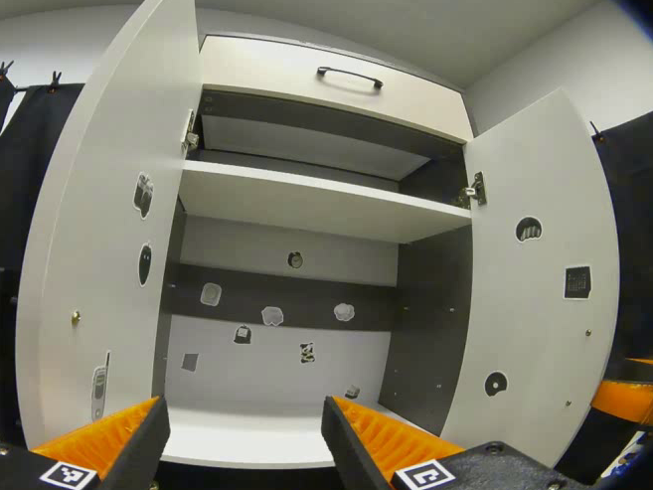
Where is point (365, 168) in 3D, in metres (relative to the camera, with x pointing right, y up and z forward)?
(0.096, 0.198, 0.717)

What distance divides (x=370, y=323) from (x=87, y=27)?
1936mm

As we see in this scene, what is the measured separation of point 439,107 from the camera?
1.709 feet

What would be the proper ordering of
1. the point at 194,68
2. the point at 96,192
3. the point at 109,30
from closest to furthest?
the point at 96,192, the point at 194,68, the point at 109,30

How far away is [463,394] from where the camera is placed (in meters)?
0.423

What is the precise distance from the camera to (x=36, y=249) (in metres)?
0.096

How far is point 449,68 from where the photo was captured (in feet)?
5.524

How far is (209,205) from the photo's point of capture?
0.523 metres

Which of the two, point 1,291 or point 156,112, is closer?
point 156,112

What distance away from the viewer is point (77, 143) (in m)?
0.110

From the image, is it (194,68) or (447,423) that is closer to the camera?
(194,68)

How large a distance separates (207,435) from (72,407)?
381mm

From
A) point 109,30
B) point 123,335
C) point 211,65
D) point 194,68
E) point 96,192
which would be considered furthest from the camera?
point 109,30

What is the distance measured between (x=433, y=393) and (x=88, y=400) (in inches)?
21.40

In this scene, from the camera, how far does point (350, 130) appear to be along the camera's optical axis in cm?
51.7

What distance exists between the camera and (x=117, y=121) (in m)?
0.148

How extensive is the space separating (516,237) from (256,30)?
5.646ft

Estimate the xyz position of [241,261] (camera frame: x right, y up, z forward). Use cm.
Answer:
(-17.3, -3.9, 62.8)

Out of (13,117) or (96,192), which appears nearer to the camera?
(96,192)

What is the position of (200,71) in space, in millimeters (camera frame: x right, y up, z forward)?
(-163, 287, 366)

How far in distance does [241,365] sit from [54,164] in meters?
0.611

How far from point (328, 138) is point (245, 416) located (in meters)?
0.630

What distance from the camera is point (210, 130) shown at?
21.49 inches
